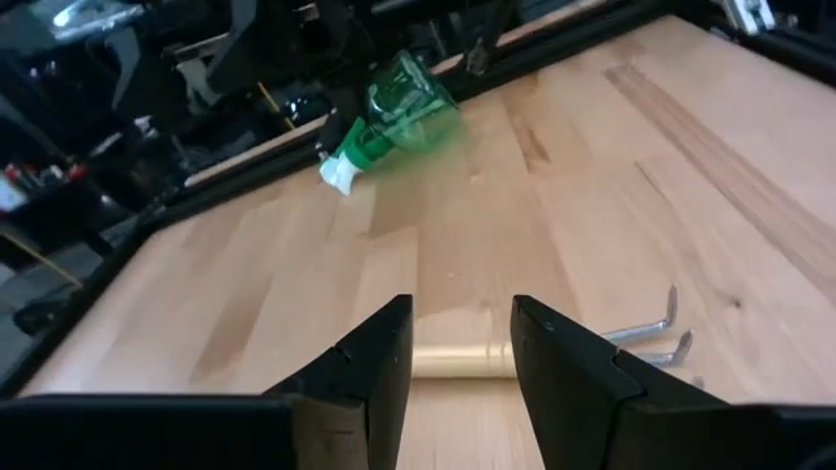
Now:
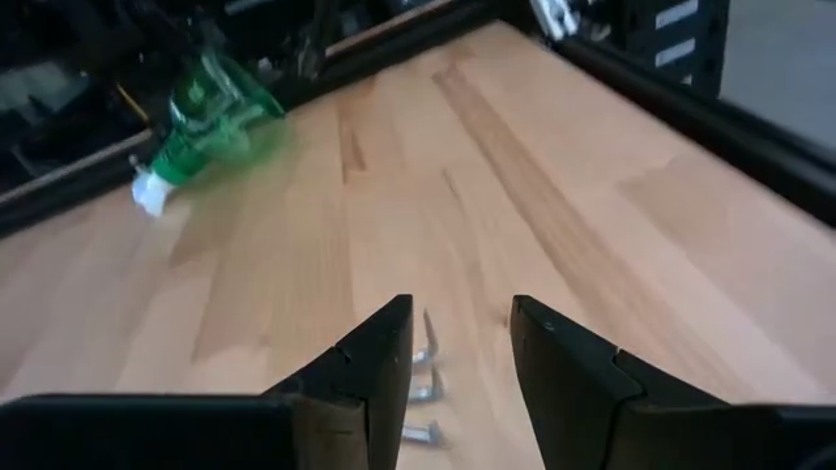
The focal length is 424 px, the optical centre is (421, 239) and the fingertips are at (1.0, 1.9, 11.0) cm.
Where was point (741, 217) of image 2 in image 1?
out of view
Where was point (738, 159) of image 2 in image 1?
out of view
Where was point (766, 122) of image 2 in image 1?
out of view
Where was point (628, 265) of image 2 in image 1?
out of view
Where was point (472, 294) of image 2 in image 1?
[693, 278]
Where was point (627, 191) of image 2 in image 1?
out of view
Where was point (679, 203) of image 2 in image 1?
out of view
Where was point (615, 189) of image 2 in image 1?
out of view
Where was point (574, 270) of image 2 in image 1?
[807, 261]
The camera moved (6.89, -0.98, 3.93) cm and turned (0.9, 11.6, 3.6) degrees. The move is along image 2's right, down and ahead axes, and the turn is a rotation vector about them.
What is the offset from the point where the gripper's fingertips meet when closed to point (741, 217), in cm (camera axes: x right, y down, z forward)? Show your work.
In image 1: out of view, so can't triangulate
Depth ~ 17.4 cm
Right of the camera ~ 13.3 cm
Down from the camera ~ -0.9 cm
Offset = (right, down, depth) - fingertips = (13.3, -0.9, 17.4) - (1.0, 1.9, 11.0) = (12.3, -2.8, 6.4) cm
Between the fingers? no
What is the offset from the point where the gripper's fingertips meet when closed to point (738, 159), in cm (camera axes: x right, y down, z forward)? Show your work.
In image 1: out of view, so can't triangulate
Depth ~ 19.6 cm
Right of the camera = (x - centre x) * depth / focal length = (738 - 421) * 19.6 / 424 = 14.7 cm
Down from the camera = (y - centre y) * depth / focal length = (159 - 239) * 19.6 / 424 = -3.7 cm
Offset = (right, down, depth) - fingertips = (14.7, -3.7, 19.6) - (1.0, 1.9, 11.0) = (13.7, -5.6, 8.6) cm
Between the fingers? no
